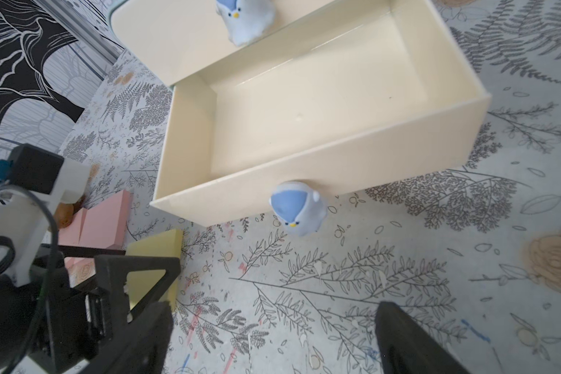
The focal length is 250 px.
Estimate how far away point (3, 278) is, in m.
0.166
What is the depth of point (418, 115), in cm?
9.5
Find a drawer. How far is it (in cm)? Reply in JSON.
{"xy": [350, 103], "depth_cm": 17.0}
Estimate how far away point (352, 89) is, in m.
0.174
